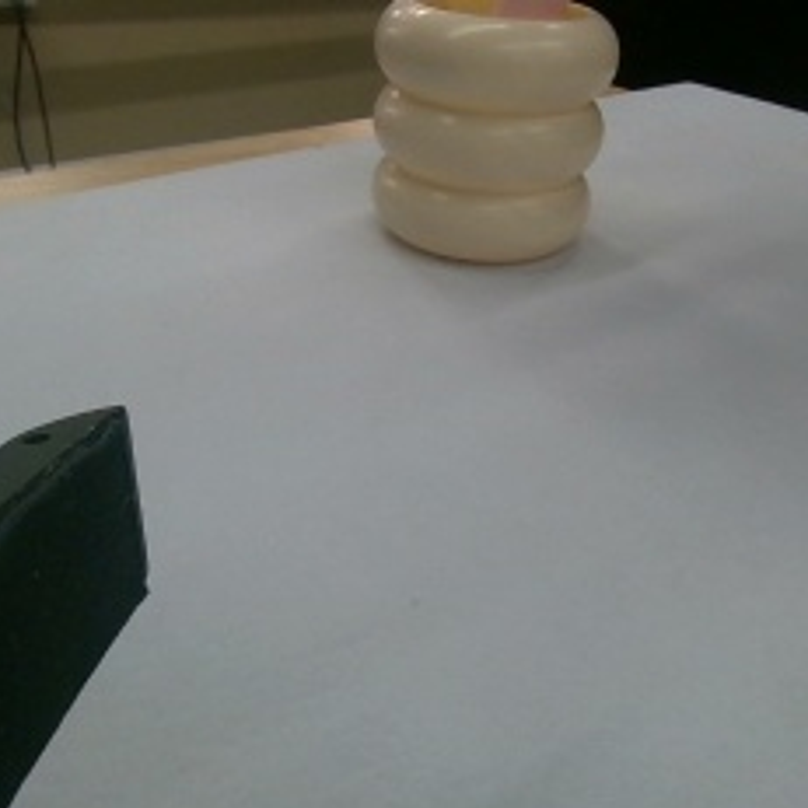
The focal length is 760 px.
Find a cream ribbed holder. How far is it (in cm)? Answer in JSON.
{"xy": [487, 120], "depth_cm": 30.4}
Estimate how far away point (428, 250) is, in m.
0.338
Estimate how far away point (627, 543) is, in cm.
20.4
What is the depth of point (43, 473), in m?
0.074
